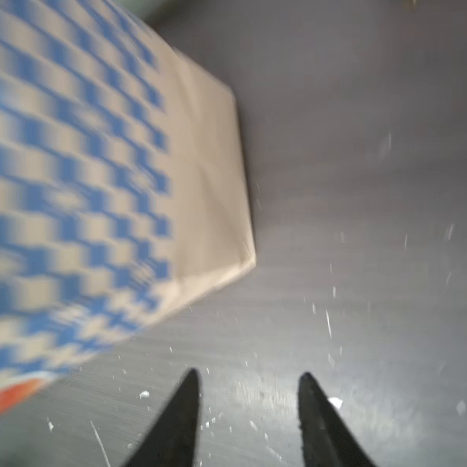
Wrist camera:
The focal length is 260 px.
(1) Report the distance the bag at (x=33, y=182) lies ahead of the fingertips along the gripper's heading. Measure in inches.
Solution: 1.5 in
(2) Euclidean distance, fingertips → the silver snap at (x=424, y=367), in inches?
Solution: silver snap not visible
